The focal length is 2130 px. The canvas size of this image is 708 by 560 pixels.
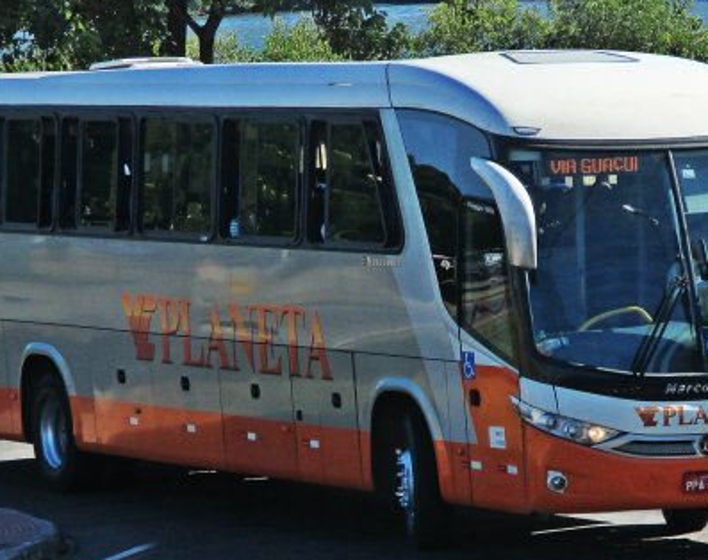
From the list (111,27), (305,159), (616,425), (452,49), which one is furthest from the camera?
(452,49)

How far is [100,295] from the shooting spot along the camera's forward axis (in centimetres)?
1760

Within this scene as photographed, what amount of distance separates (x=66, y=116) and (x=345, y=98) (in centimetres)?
414

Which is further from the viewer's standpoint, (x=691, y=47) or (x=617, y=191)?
(x=691, y=47)

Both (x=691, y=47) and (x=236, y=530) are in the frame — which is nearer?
(x=236, y=530)

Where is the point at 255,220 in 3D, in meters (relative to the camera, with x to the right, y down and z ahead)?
(-0.73, -0.44, 15.80)

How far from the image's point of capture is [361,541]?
1489cm

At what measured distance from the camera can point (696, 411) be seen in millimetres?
12860

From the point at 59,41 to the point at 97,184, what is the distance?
6211 millimetres

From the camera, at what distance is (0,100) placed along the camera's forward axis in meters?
19.3

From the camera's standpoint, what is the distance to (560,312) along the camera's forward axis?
514 inches

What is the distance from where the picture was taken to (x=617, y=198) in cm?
1324

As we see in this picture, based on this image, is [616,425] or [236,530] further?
[236,530]

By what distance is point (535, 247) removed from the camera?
1289 centimetres

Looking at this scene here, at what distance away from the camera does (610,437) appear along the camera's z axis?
506 inches

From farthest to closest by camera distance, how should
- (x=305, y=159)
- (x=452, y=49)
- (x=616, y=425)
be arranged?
(x=452, y=49)
(x=305, y=159)
(x=616, y=425)

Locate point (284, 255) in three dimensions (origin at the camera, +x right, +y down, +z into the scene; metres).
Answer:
(-0.50, -0.17, 15.44)

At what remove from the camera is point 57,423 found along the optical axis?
1860 cm

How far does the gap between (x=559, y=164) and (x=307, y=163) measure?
261 cm

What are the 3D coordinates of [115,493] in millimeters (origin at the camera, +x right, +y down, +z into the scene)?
(-2078, 1854, 18610)

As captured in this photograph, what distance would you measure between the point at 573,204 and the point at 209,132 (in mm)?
4111

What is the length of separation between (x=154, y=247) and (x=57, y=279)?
1570 millimetres

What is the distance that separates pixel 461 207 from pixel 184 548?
10.7 feet
